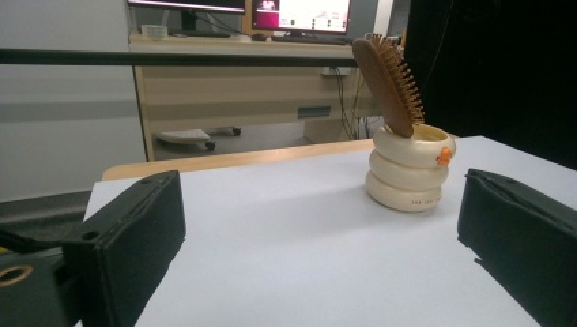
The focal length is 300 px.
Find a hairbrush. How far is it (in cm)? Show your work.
Location: (383, 67)
Endpoints: (370, 38), (413, 129)
Size in the image = √((413 - 370)² + (129 - 38)²) = 101 px
Physical size ≈ 11.3 cm
Depth = focal length × physical size / size in the image = 300 × 11.3 / 101 = 33.6 cm
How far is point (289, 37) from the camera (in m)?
1.772
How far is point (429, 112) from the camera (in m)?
1.526
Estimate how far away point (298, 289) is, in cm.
26.4
